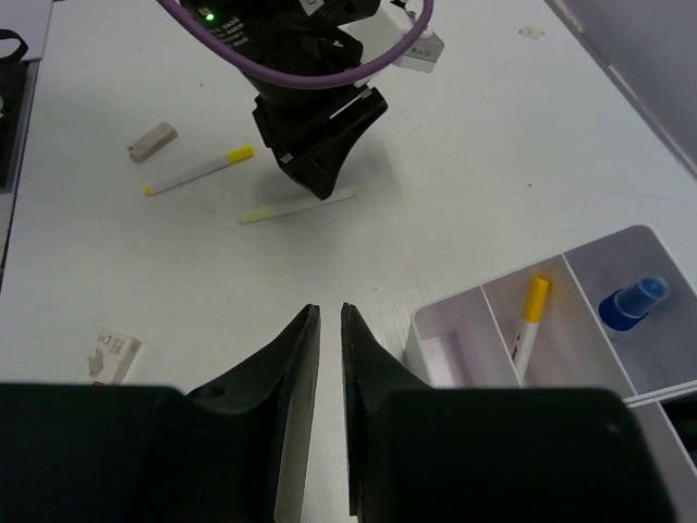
Q1. How much extra distance from the camera does the spot at column 81, row 343 have compared with the spot at column 511, row 299? Answer in a sentence.
A1. Depth difference is 5.9 cm.

Q2. The spot at column 573, row 117 farther than the spot at column 158, row 308 by? Answer in a sentence.
A2. It's 10.5 cm farther away.

Q3. How far does the camera sit from the spot at column 282, row 448? Tell me briefly.
A3. 7.3 cm or so.

Q4. hey which is further back, the spot at column 472, row 224 or the spot at column 106, row 133
Answer in a sentence.
A4. The spot at column 106, row 133 is further away.

Q5. How far does the spot at column 282, row 448 sit from the spot at column 472, row 224? Answer in a sentence.
A5. I get 38.0 cm.

